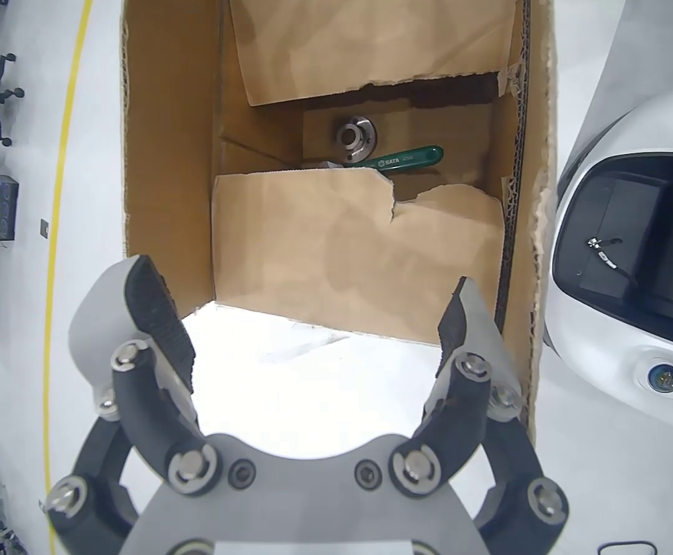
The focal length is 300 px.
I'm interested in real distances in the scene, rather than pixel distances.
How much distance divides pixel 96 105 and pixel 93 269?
91.9 centimetres

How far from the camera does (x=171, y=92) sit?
0.673 ft

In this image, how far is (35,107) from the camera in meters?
1.647

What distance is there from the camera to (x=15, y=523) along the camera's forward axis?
2.578 m

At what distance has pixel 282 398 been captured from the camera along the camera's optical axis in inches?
17.93

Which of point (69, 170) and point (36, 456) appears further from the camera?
point (36, 456)

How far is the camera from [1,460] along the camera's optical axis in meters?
2.479

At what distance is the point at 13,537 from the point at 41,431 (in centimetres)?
223.6

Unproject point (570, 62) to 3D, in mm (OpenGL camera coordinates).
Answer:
(231, 210, -282)

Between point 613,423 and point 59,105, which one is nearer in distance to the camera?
point 613,423

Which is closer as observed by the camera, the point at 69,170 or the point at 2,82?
the point at 69,170

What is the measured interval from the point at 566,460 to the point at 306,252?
41.02 inches

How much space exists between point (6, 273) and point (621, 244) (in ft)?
11.290

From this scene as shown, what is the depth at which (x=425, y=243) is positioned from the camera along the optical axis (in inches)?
7.83

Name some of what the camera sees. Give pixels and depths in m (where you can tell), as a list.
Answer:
- round steel ring (356, 138)
- green-handled wrench (411, 156): 0.328 m

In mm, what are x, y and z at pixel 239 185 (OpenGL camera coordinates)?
(-84, 80, -248)

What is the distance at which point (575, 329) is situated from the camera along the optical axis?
1.818ft

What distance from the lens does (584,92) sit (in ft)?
0.927
